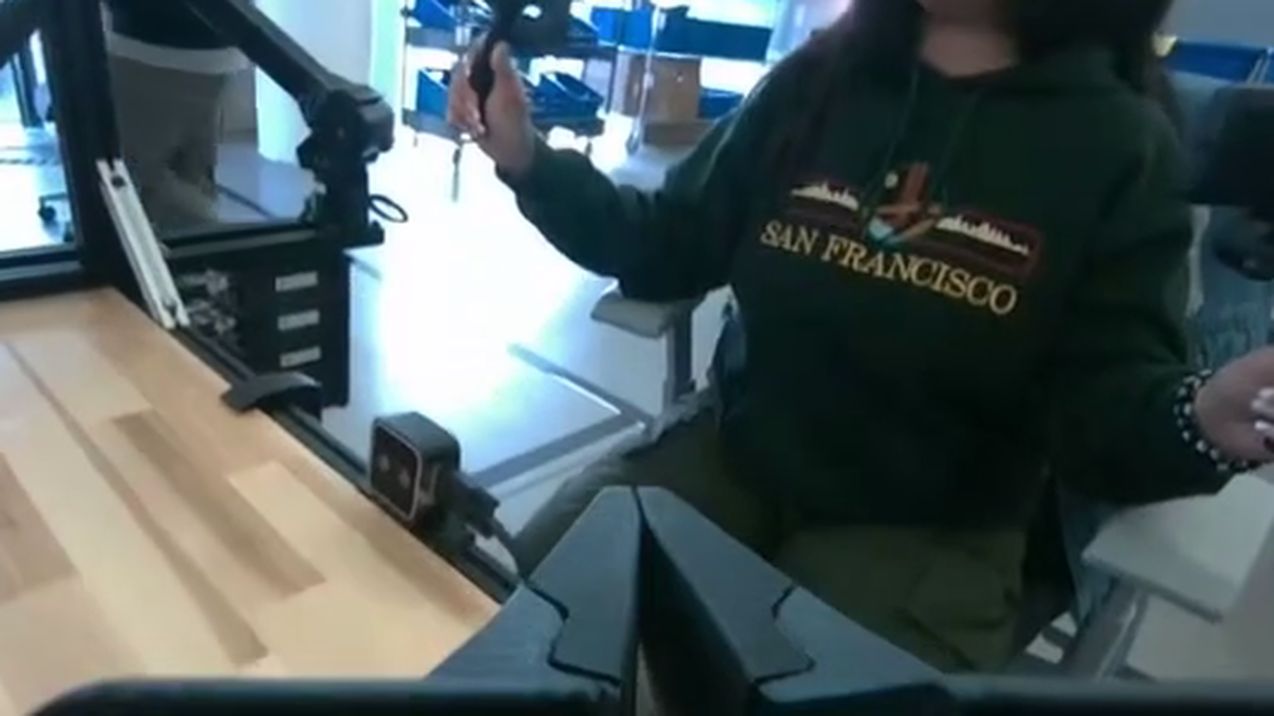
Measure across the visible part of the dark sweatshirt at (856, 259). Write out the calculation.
Physical size: about 42.1 cm
Opposite edges: (835, 95), (892, 522)
Apparent size = sqrt((892 - 835)^2 + (522 - 95)^2) = 431 px
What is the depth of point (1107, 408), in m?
0.604
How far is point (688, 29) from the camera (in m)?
5.532
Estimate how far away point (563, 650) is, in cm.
6.2
